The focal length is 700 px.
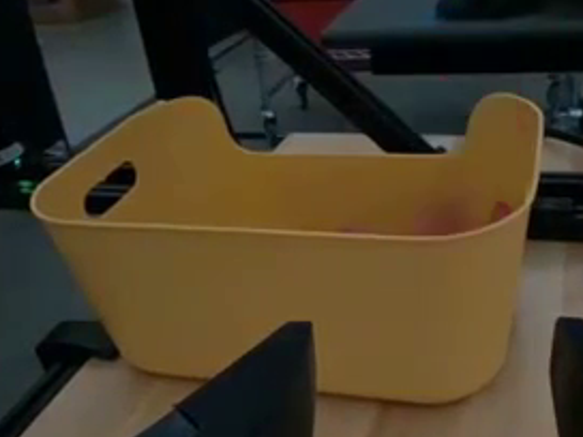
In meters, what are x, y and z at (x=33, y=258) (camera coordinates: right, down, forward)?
(-0.816, 0.127, 2.288)

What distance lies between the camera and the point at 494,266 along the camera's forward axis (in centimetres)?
31.5

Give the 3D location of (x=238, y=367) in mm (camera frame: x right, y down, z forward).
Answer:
(-6, 19, 89)

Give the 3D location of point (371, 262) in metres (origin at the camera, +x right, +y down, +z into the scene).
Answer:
(0.037, 0.020, 0.315)

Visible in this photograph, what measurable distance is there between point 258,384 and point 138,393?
1.191 ft

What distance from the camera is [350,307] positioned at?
0.337 m

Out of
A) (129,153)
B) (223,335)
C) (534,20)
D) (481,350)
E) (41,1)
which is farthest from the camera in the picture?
(41,1)

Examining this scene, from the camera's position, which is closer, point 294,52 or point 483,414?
point 483,414

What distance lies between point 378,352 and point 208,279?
9.3cm

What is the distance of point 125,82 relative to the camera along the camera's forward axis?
3.526 meters

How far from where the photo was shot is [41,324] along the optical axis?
1.923m

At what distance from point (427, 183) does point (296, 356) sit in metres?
0.402

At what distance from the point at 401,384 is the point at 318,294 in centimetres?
7.2

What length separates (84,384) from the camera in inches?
17.28

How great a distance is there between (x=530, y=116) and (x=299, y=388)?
1.170ft

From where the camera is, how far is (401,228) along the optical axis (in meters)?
0.501

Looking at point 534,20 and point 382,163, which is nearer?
point 382,163

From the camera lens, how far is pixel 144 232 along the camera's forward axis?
1.148ft

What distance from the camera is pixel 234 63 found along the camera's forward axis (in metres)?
3.376

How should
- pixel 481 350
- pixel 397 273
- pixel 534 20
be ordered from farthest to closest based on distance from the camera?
pixel 534 20
pixel 481 350
pixel 397 273

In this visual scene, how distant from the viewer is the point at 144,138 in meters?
0.490

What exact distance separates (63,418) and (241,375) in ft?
1.199

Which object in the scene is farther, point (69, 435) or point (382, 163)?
point (382, 163)
